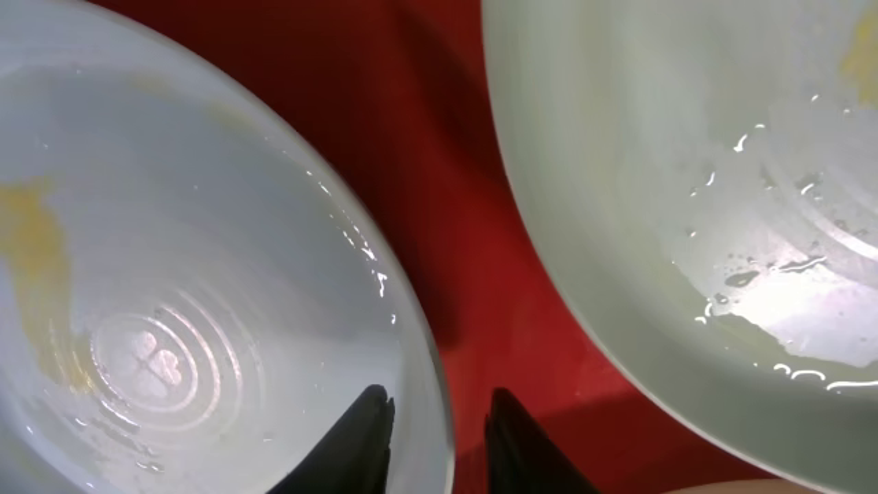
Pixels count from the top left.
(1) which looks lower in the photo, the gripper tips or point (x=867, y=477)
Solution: Point (x=867, y=477)
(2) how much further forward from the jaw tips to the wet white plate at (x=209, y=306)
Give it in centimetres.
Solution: 2.6 centimetres
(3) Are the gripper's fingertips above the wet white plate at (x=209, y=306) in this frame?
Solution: No
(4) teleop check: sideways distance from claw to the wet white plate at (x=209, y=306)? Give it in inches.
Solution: Left: 2.3 inches
